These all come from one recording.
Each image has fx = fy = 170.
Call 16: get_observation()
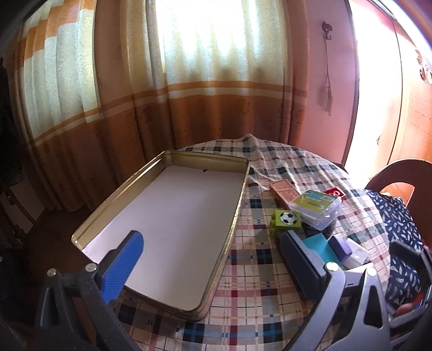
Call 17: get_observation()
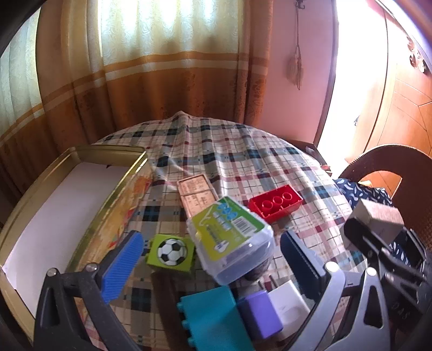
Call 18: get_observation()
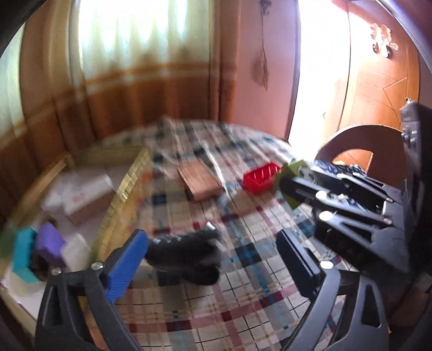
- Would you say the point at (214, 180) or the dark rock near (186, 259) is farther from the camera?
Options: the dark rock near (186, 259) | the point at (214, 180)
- the point at (214, 180)
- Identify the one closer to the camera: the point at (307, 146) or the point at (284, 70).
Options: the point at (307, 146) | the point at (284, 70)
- the point at (284, 70)
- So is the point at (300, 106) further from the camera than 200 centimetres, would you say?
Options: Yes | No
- No
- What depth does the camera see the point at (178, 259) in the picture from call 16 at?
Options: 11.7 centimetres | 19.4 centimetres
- 19.4 centimetres
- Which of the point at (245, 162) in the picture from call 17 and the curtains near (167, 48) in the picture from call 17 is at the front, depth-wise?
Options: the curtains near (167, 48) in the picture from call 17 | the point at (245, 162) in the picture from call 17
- the point at (245, 162) in the picture from call 17
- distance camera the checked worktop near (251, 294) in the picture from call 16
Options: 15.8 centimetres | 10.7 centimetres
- 15.8 centimetres
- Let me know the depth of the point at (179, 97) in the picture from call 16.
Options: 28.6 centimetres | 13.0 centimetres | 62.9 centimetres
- 62.9 centimetres
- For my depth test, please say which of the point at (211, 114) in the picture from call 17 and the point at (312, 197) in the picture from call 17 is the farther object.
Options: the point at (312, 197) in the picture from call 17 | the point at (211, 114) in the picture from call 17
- the point at (211, 114) in the picture from call 17
